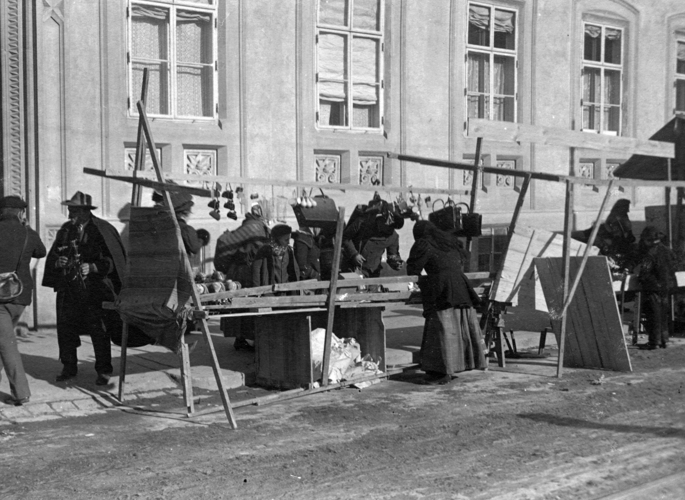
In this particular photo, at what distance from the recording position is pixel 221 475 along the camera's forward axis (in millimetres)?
5395

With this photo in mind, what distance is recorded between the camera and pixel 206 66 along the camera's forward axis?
40.7 feet

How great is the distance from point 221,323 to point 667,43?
40.6 ft

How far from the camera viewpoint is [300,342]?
7898 mm

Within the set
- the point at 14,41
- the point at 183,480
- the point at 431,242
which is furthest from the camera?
the point at 14,41

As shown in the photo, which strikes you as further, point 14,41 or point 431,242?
point 14,41

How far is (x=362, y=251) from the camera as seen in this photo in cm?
1051

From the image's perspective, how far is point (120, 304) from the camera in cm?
722

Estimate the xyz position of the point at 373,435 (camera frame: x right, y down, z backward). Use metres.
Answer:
(0.23, 1.37, -6.43)

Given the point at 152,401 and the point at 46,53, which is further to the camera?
the point at 46,53

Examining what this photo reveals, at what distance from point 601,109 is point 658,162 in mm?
3417

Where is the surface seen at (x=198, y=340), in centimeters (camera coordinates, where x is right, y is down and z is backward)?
(-171, 108, -1041)

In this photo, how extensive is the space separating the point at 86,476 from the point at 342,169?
8.72 metres

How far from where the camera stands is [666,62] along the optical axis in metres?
17.4

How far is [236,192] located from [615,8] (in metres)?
10.9

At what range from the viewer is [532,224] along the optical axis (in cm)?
1538

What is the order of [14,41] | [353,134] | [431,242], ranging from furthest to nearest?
[353,134] → [14,41] → [431,242]

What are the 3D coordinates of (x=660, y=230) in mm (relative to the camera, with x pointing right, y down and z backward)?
(4261, -255, -11703)

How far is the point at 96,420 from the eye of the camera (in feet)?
23.1

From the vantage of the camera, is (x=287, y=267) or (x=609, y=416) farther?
(x=287, y=267)

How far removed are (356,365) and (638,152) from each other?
425cm

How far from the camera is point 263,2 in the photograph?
1261cm

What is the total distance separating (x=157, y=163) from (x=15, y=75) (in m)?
5.28
